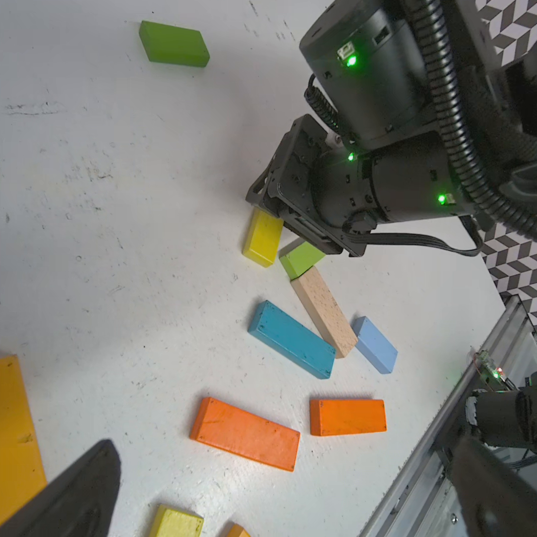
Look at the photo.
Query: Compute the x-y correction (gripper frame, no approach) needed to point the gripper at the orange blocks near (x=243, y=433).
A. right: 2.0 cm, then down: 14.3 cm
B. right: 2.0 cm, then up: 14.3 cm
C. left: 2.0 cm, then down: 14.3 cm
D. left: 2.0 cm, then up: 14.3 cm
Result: C
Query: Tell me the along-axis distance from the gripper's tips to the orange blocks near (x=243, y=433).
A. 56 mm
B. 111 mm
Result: B
